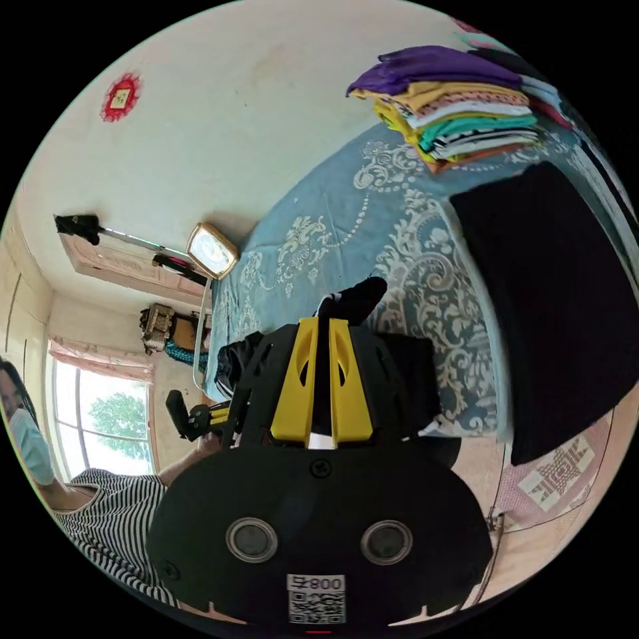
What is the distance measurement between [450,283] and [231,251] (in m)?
1.559

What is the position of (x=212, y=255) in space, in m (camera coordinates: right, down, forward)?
(-1.019, -0.635, 1.485)

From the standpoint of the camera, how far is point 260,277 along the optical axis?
3.335 ft

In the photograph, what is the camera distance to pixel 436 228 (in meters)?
0.392

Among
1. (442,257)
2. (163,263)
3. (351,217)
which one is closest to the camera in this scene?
(442,257)

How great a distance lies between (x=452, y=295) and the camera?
1.169ft

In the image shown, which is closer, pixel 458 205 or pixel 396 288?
pixel 458 205

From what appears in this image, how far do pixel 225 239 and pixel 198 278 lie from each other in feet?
2.395

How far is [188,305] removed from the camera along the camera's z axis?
2.830 metres

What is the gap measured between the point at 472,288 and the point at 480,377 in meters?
0.186

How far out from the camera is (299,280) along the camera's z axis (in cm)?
74.9

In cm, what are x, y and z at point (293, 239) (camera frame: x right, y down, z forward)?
(-14.2, -41.2, 84.3)

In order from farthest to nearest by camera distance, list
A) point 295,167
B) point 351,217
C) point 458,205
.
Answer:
point 295,167 > point 351,217 > point 458,205

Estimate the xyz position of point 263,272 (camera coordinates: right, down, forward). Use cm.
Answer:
(-34.0, -29.7, 100.5)

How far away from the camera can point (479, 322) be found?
305 mm

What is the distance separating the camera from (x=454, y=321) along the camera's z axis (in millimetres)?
345

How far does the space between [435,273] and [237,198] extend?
1374mm

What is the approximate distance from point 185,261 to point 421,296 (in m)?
2.200

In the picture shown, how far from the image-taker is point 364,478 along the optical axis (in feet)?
0.143

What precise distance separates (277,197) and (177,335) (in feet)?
10.383

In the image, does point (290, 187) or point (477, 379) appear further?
point (290, 187)

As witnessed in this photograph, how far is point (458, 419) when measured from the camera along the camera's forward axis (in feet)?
0.970

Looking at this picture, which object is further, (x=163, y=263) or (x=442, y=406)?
(x=163, y=263)
